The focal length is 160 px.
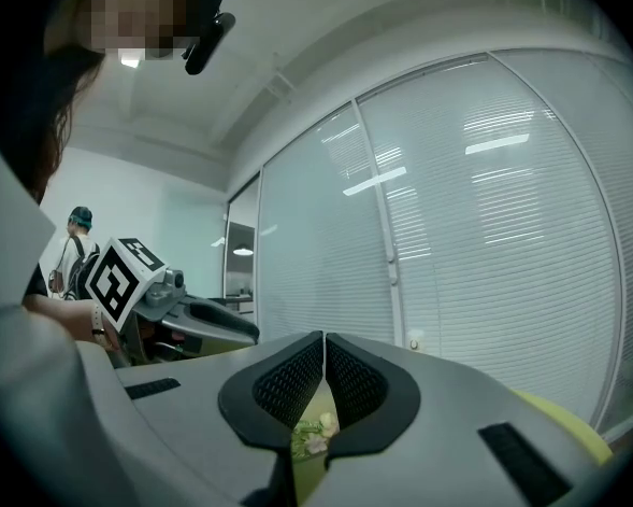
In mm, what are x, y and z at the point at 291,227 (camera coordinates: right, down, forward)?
(-173, -180, 1116)

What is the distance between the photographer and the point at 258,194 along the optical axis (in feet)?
4.809

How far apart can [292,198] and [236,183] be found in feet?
4.122

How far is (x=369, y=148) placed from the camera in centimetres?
80.1

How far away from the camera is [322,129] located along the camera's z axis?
1.060 meters

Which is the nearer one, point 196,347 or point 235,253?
point 196,347

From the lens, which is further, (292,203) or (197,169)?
(197,169)

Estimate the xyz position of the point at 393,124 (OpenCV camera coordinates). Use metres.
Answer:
(0.435, -0.739, 0.717)

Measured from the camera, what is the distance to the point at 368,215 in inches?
30.30

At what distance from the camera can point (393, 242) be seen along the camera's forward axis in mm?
677

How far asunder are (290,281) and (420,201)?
87.3cm

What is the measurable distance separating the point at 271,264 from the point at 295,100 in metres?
1.815

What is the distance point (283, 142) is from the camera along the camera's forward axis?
4.511 feet

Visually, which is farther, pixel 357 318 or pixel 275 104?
pixel 275 104

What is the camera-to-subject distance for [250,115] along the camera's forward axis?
5.946 ft

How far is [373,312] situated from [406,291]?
18.2cm

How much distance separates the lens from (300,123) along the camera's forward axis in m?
1.264

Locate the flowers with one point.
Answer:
(315,433)
